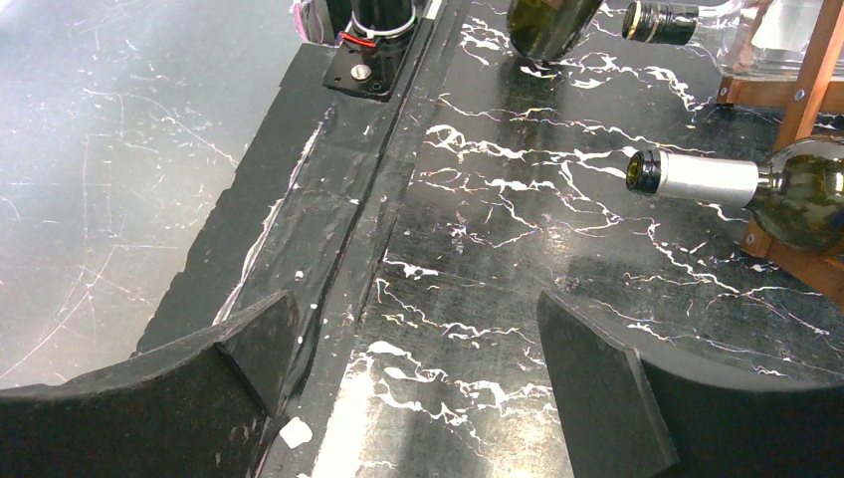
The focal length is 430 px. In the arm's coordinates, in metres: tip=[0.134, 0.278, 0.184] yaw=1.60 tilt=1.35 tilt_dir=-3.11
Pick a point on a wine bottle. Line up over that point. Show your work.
Wine bottle: at (751, 34)
Spot straight below the gripper: (420, 383)
Error right in the picture ≈ 0.276 m
Error up in the picture ≈ 0.261 m
Picture right, in the arm's axes = (cos(yaw), sin(yaw)) = (cos(1.60), sin(1.60)) = (-0.029, 1.000)
Picture up, in the arm's axes = (-sin(yaw), cos(yaw)) = (-1.000, -0.029)
Move = error right · picture right + error up · picture up = 0.276 · (-0.029, 1.000) + 0.261 · (-1.000, -0.029) = (-0.269, 0.268) m
New position = tip + move = (0.134, 0.278) + (-0.269, 0.268) = (-0.135, 0.546) m
Distance to move = √((-0.269)² + 0.268²) = 0.380 m
Lined up to begin with (within 0.02 m)? 0.380 ≥ 0.02, so no
